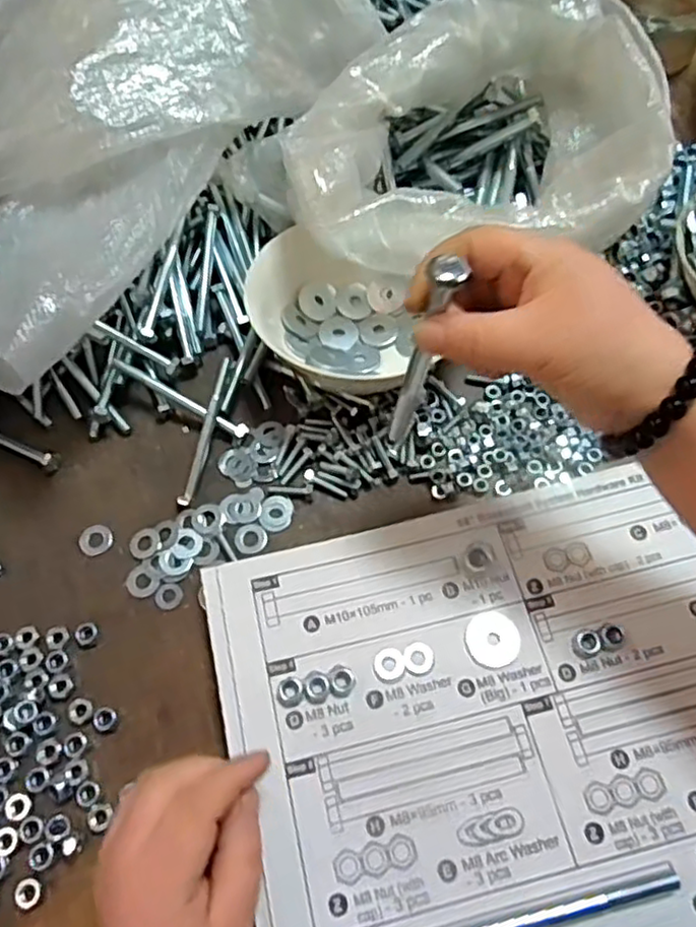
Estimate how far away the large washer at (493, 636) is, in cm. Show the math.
Opposite edges: (493, 610), (493, 669)
Real size: about 3.2 cm
Size in the image = 669 - 610 = 59 px
Focal length: about 690 px
Depth = focal length * real size / size in the image = 690 * 3.2 / 59 = 37.4 cm
